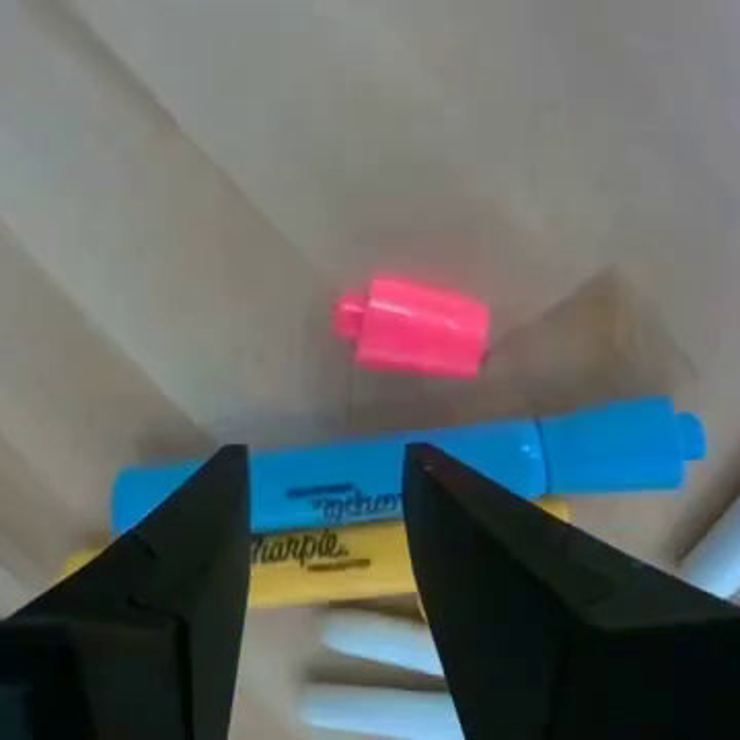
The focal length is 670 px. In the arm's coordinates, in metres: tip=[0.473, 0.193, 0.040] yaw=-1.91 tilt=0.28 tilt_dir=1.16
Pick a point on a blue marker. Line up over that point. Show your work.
Blue marker: at (619, 445)
Spot straight below the gripper: (378, 392)
Gap right in the picture ≈ 0.047 m
Gap up in the picture ≈ -0.001 m
Picture right, in the arm's axes = (cos(yaw), sin(yaw)) = (cos(-1.91), sin(-1.91)) = (-0.333, -0.943)
Picture up, in the arm's axes = (-sin(yaw), cos(yaw)) = (0.943, -0.333)
Move = gap right × picture right + gap up × picture up = 0.047 × (-0.333, -0.943) + (-0.001) × (0.943, -0.333) = (-0.017, -0.044) m
Goal = tip + move = (0.473, 0.193) + (-0.017, -0.044) = (0.456, 0.149) m
Distance to move = √((-0.017)² + (-0.044)²) = 0.047 m
Lined up to begin with (within 0.02 m)? 0.047 ≥ 0.02, so no
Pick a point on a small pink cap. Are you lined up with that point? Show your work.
Small pink cap: at (414, 325)
Spot straight below the gripper: (378, 392)
Gap right in the picture ≈ 0.007 m
Gap up in the picture ≈ 0.017 m
Picture right, in the arm's axes = (cos(yaw), sin(yaw)) = (cos(-1.91), sin(-1.91)) = (-0.333, -0.943)
Picture up, in the arm's axes = (-sin(yaw), cos(yaw)) = (0.943, -0.333)
Move = gap right × picture right + gap up × picture up = 0.007 × (-0.333, -0.943) + 0.017 × (0.943, -0.333) = (0.014, -0.012) m
Goal = tip + move = (0.473, 0.193) + (0.014, -0.012) = (0.487, 0.181) m
Distance to move = √(0.014² + (-0.012)²) = 0.018 m
Lined up (within 0.02 m)? 0.018 < 0.02, so yes
